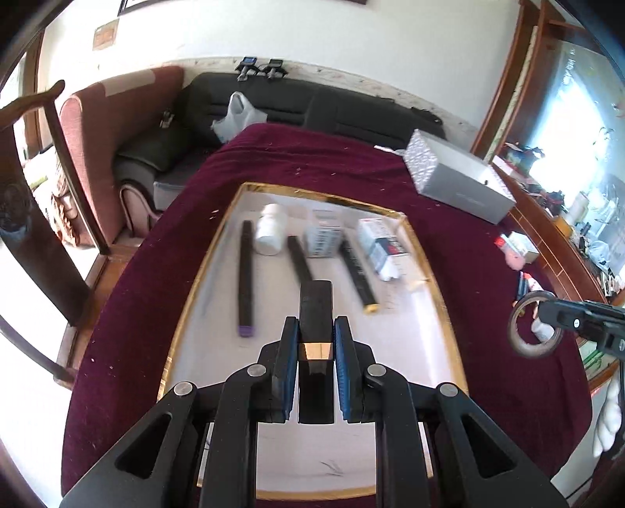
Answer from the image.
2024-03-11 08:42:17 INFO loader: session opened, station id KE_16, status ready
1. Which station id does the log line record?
KE_16
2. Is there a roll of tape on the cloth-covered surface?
Yes, there is.
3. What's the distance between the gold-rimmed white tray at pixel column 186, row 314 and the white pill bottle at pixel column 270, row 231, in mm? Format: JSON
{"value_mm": 124}
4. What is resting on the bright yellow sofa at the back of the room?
The sofa at the back is black rather than yellow, and a crumpled whitish plastic bag is resting on it.
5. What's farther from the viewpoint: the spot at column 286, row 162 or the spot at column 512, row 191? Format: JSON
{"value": "spot at column 512, row 191"}
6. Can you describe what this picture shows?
A black gripper holds a dark marker-like stick above a white tray with a gold rim, which holds more sticks, a white bottle and small boxes on a dark maroon cloth, with a black sofa behind.
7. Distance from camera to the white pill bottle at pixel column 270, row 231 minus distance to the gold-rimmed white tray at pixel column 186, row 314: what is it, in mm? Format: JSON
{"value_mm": 93}
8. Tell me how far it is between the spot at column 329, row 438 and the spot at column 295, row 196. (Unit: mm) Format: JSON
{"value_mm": 268}
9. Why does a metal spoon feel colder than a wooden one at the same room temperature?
Metal conducts heat away from your hand faster than wood does.
